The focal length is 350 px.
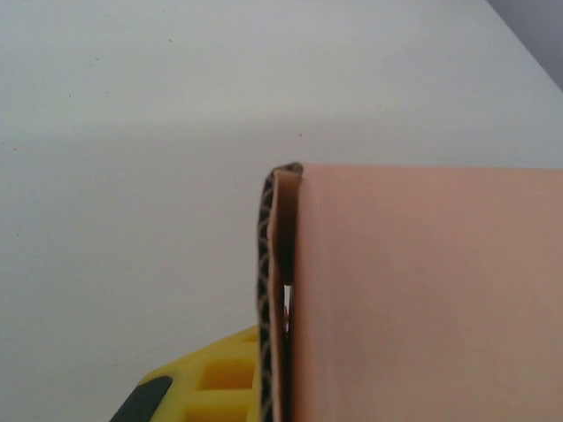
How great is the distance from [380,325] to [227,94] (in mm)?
210

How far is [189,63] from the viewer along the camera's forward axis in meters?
0.236

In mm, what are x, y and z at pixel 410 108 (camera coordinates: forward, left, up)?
(325, -121, 96)

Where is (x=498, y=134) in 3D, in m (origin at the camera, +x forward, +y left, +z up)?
(0.375, -0.235, 0.083)

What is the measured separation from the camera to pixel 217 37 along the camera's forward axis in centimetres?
25.9

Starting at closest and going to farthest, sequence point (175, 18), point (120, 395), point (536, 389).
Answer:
point (536, 389) < point (120, 395) < point (175, 18)

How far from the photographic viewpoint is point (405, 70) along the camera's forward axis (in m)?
0.354

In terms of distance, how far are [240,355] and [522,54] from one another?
25.13 inches

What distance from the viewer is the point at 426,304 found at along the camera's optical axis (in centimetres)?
6.4

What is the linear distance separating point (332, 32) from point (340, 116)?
10.8cm

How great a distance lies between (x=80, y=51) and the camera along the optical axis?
20.4 cm

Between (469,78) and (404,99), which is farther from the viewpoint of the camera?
(469,78)

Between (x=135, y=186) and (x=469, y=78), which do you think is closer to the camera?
(x=135, y=186)

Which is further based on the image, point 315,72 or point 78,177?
point 315,72

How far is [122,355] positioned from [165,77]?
16.6 centimetres

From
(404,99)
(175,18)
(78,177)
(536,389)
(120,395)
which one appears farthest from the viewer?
(404,99)

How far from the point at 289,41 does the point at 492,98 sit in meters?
0.268

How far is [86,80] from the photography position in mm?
197

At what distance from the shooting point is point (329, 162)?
0.817ft

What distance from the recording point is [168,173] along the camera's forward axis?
19.2cm

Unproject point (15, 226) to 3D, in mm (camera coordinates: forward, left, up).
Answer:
(150, 117, -7)

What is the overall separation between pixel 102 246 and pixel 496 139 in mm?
385

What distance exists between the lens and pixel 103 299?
0.152m
